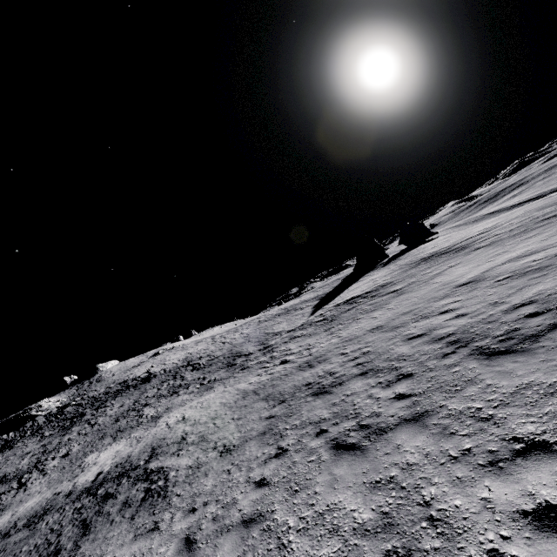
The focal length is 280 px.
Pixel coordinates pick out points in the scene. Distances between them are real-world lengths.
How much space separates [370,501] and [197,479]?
695 centimetres

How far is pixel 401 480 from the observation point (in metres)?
4.64

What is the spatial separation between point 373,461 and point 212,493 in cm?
510

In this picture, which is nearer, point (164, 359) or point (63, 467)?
point (63, 467)

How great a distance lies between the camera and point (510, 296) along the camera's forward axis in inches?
362

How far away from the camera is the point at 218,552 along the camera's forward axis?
5488 millimetres

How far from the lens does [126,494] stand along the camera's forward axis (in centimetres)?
1108

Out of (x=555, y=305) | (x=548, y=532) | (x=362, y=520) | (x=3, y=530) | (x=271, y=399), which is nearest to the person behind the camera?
(x=548, y=532)

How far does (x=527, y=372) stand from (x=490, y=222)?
31.7 m

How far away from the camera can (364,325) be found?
1662 centimetres

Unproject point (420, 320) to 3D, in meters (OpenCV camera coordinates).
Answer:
(6.16, 1.83, 12.05)

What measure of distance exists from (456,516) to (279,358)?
17247 millimetres

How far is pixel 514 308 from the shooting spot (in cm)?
821

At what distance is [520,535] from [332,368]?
31.8 ft

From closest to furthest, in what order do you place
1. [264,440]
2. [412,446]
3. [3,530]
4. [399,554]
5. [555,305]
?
[399,554], [412,446], [555,305], [264,440], [3,530]

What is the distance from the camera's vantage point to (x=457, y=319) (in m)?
9.84

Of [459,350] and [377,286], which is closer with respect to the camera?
[459,350]

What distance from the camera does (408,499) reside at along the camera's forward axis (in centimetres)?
423

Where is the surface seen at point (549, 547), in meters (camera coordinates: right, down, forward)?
(2.75, 2.74, 2.83)

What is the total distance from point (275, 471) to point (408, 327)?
8072 mm

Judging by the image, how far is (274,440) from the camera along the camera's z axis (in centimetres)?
884

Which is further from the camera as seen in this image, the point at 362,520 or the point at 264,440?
the point at 264,440

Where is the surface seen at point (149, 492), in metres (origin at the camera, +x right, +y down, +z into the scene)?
(-4.75, 7.86, 10.24)
